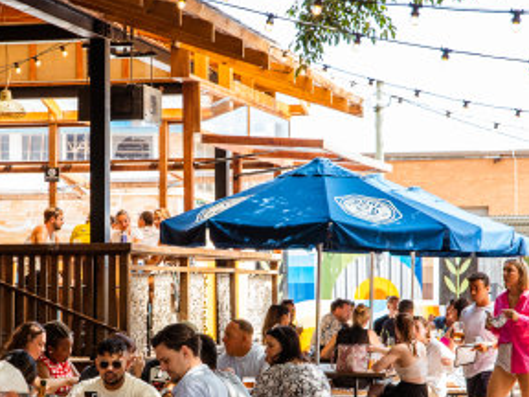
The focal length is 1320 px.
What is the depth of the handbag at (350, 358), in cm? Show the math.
Edge pixels: (336, 358), (369, 358)
Physical size ≈ 32.1 cm
Size in the image = 369 - 336 = 33 px
Distance from the camera = focal length · physical size / size in the image = 1320 · 32.1 / 33 = 1284.0 cm
